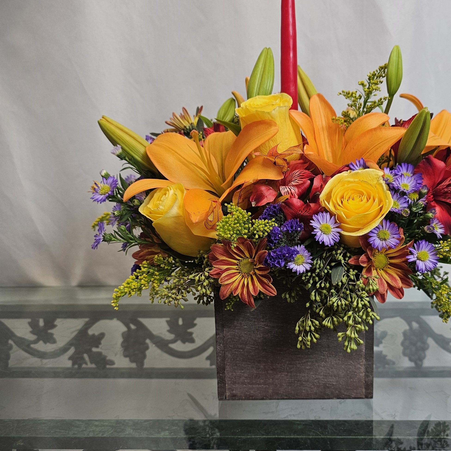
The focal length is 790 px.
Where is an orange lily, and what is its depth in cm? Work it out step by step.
Location: (210, 160)
Edge pixels: (127, 188), (276, 133)
Apparent size = √((276 - 127)² + (188 - 133)²) = 159 px
Real size ≈ 12.7 cm
Distance = focal length · real size / apparent size = 790 · 12.7 / 159 = 63.1 cm
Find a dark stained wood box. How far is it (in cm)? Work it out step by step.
Location: (280, 359)
Edge pixels: (216, 340), (373, 378)
Apparent size = √((373 - 216)² + (378 - 340)²) = 162 px
Real size ≈ 13.5 cm
Distance = focal length · real size / apparent size = 790 · 13.5 / 162 = 65.8 cm
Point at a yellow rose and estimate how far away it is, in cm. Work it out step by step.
Location: (357, 202)
Edge pixels: (348, 246), (364, 169)
Apparent size = √((364 - 348)² + (246 - 169)²) = 79 px
Real size ≈ 5.9 cm
Distance = focal length · real size / apparent size = 790 · 5.9 / 79 = 59.0 cm
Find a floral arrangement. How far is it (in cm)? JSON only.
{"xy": [300, 202], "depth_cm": 60.2}
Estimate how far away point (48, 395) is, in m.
0.732
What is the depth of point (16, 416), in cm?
69.1
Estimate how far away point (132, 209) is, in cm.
65.3
